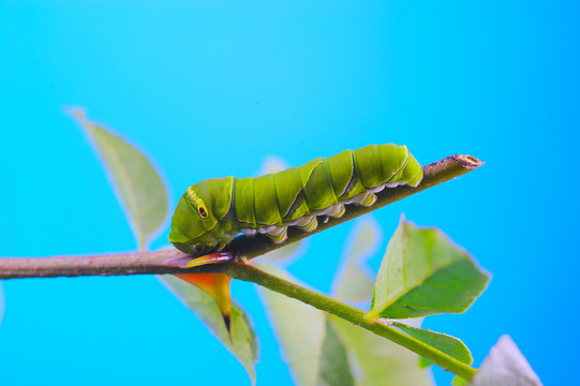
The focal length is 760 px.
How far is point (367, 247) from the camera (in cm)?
15.1
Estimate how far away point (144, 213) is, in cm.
14.0
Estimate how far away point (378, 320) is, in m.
0.109
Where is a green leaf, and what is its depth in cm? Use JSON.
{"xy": [131, 180], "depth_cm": 13.9}
